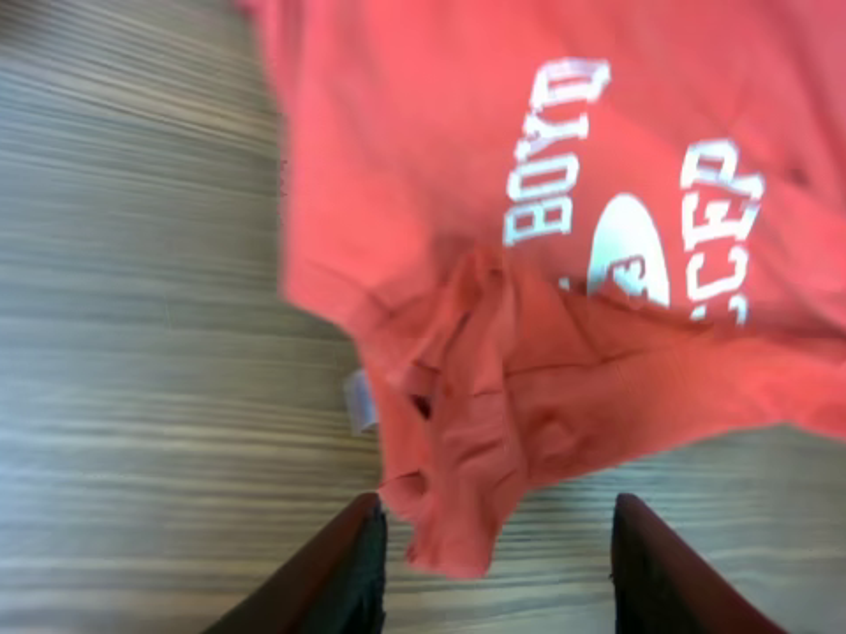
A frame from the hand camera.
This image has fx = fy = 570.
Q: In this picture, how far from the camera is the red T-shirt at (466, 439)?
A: 28.5 cm
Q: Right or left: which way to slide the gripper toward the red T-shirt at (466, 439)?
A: Left
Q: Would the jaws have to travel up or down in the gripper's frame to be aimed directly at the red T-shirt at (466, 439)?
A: Down
